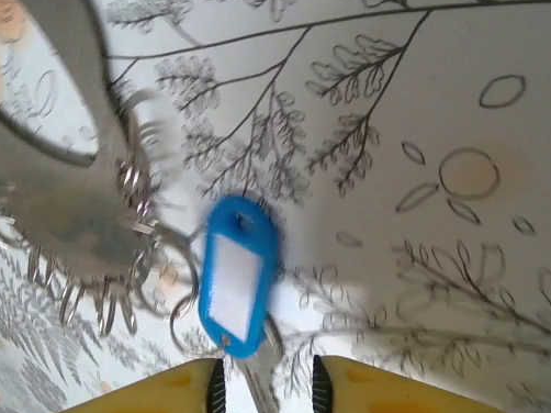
To line the gripper up with the blue-tagged key at (242, 255), it should move 6 millimeters left and 18 millimeters up.
Along the tool axis, the small metal key at (258, 367) sits beyond the tool tip by 27 millimeters.
In the gripper's forward direction, the gap from the tips to the blue-tagged key at (242, 255) measures 22 millimeters.
